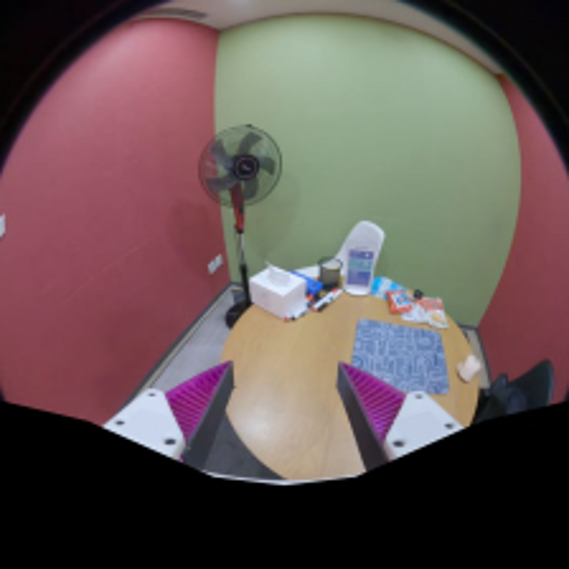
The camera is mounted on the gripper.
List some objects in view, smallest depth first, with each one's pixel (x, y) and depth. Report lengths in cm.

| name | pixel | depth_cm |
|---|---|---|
| blue patterned placemat | [410, 359] | 53.0 |
| white tissue box | [283, 301] | 65.8 |
| red snack packet | [400, 301] | 71.1 |
| red snack packet | [430, 303] | 71.6 |
| white bottle | [359, 278] | 76.8 |
| blue plastic packet | [313, 285] | 77.6 |
| dark cylindrical cup | [331, 267] | 82.8 |
| blue plastic packet | [382, 285] | 83.8 |
| black pedestal fan | [240, 166] | 95.2 |

